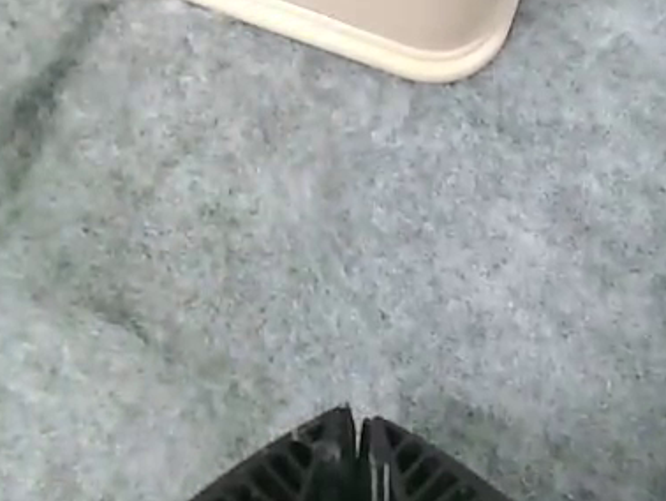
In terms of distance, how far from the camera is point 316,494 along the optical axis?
0.364 feet

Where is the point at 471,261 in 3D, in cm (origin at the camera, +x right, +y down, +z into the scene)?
(3.0, 0.2, 16.9)

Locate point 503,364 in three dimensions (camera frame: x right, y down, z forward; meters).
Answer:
(0.035, 0.023, 0.160)

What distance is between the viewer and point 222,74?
0.184 m

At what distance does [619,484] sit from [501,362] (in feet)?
0.110

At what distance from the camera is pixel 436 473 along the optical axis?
0.109 m

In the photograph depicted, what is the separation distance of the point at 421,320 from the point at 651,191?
6.1 cm

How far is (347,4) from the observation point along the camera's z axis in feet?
0.573

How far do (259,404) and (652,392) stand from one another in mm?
80

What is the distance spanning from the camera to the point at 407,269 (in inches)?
6.62

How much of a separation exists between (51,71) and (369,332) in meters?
0.090

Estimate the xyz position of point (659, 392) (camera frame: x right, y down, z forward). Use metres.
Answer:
(0.068, 0.029, 0.157)

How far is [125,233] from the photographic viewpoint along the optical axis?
0.171m

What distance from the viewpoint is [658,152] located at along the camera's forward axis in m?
0.178

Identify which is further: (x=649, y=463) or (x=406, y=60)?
(x=406, y=60)

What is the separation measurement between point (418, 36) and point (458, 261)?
5.0 centimetres

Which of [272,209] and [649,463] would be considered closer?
[649,463]

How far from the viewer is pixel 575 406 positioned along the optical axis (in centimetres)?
15.7

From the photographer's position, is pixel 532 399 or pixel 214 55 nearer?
pixel 532 399

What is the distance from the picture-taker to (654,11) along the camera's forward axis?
191 millimetres

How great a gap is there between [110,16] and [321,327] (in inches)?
3.40
